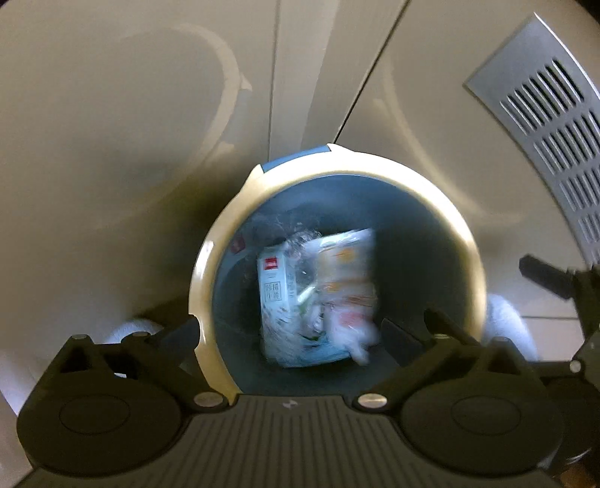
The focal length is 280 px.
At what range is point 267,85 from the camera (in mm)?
192

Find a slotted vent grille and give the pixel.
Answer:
(555,124)

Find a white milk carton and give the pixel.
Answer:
[274,289]

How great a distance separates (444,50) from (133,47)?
18.9cm

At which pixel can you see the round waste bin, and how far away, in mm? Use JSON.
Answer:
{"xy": [443, 210], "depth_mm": 165}

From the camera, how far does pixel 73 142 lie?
8.0 cm

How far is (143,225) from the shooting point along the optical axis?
18.2 cm

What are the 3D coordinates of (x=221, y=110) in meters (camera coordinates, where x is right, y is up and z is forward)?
(-0.048, 0.094, 0.168)

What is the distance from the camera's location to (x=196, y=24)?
8.9 centimetres

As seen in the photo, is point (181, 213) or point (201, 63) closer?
point (201, 63)

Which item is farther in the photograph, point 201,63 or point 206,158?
point 206,158

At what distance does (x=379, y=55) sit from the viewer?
0.183m

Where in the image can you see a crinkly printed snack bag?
(349, 278)

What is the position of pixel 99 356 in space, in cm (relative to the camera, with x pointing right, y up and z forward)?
(-6.4, -3.5, 7.2)

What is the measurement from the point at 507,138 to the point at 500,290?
237 mm

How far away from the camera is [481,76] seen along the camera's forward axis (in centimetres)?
13.3

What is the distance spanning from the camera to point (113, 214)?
140 mm

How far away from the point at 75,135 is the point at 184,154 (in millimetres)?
94

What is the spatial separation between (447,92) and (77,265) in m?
0.283

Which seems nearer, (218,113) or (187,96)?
(187,96)

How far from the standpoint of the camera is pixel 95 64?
2.52 inches
